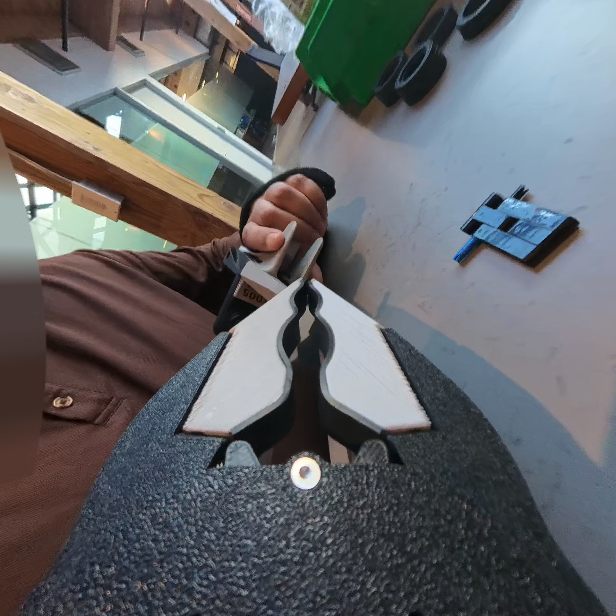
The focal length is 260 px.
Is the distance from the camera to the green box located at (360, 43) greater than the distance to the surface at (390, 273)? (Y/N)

Y

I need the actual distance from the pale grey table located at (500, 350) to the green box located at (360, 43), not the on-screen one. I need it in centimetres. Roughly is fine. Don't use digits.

thirty-nine centimetres

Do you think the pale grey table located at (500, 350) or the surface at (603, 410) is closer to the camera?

the surface at (603, 410)

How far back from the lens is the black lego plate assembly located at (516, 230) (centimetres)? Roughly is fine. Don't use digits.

thirteen centimetres

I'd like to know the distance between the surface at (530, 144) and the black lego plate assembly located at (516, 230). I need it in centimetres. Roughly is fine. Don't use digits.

six centimetres

